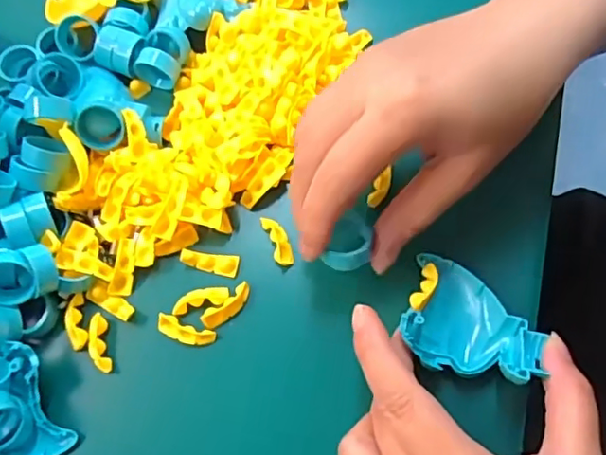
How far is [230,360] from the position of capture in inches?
11.75

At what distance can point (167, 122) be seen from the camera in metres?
0.333

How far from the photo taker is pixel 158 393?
290mm

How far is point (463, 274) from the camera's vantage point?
0.293 m

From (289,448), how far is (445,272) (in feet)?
0.396

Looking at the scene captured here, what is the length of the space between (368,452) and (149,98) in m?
0.238

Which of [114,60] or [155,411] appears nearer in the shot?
[155,411]

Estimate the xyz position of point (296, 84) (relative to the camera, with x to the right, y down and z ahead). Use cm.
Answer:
(-0.3, -8.0, 32.2)

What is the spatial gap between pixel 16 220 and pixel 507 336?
0.812ft

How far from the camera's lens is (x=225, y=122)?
0.316 metres

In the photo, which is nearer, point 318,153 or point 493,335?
point 318,153

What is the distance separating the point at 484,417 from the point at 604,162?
1.158 m

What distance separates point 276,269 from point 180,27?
157 mm

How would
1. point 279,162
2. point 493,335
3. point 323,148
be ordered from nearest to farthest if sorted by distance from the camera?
point 323,148, point 493,335, point 279,162

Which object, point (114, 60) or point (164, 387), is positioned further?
point (114, 60)

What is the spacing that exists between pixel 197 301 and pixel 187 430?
0.064 m

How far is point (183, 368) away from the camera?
0.295 m

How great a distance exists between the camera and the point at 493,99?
0.232 m

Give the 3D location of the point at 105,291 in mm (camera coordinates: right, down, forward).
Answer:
(-103, 33, 299)

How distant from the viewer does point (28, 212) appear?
0.290 meters

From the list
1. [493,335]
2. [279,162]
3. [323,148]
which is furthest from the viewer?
[279,162]

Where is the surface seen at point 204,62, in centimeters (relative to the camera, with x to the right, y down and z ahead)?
(-5.8, -9.7, 33.7)

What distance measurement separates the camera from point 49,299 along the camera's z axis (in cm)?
29.5
